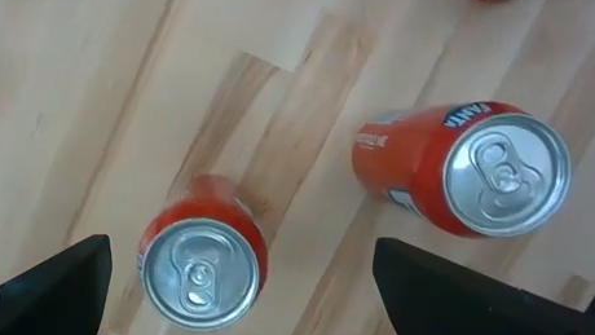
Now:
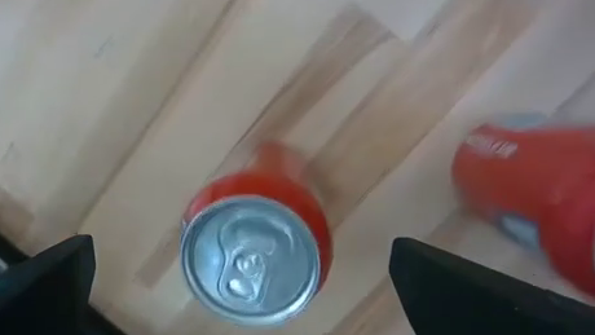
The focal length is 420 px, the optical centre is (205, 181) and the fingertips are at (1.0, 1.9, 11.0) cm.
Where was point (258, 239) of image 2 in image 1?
[203, 253]
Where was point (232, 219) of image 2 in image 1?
[178, 242]
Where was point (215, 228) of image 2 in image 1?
[166, 253]
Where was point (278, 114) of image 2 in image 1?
[202, 152]
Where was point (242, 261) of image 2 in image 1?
[195, 275]
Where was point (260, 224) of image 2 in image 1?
[202, 241]
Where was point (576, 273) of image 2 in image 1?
[442, 220]
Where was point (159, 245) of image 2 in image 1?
[125, 290]
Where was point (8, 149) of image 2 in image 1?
out of view
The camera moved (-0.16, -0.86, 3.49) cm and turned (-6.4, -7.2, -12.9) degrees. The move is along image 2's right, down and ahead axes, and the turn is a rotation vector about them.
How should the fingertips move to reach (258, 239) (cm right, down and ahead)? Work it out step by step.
In image 1: (203, 253)
Lens distortion: small
Corrected for the turn = (203, 253) rotated by (6.4, 7.2, 12.9) degrees = (245, 210)
Shift in y = 210 - 239 = -29 px
Pixels from centre = 210 - 181 = 29 px
Depth = (focal length * move down - pixels from centre * move ahead) / shift = (420 * (-0.86) - 29 * 3.49) / (-29) = (-361.2 - 101.21) / (-29) = -462.41 / (-29) = 15.9 cm
Right of the camera = (x - centre x) * depth / focal length = (258 - 205) * 15.9 / 420 = 2.0 cm
Down from the camera = (y - centre y) * depth / focal length = (239 - 181) * 15.9 / 420 = 2.2 cm
From the fingertips = (right, down, depth) - fingertips = (2.0, 2.2, 15.9) - (1.0, 1.9, 11.0) = (1.0, 0.3, 4.9) cm
Is that point where the fingertips would close? no
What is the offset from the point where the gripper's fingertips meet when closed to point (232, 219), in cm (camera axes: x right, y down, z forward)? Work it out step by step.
In image 1: (178, 242)
Lens distortion: small
Corrected for the turn = (178, 242) rotated by (6.4, 7.2, 12.9) degrees = (223, 193)
Shift in y = 193 - 219 = -26 px
Pixels from centre = 193 - 181 = 12 px
Depth = (focal length * move down - pixels from centre * move ahead) / shift = (420 * (-0.86) - 12 * 3.49) / (-26) = (-361.2 - 41.88) / (-26) = -403.08 / (-26) = 15.5 cm
Right of the camera = (x - centre x) * depth / focal length = (232 - 205) * 15.5 / 420 = 1.0 cm
Down from the camera = (y - centre y) * depth / focal length = (219 - 181) * 15.5 / 420 = 1.4 cm
From the fingertips = (right, down, depth) - fingertips = (1.0, 1.4, 15.5) - (1.0, 1.9, 11.0) = (0.0, -0.5, 4.5) cm
Is that point where the fingertips would close? no
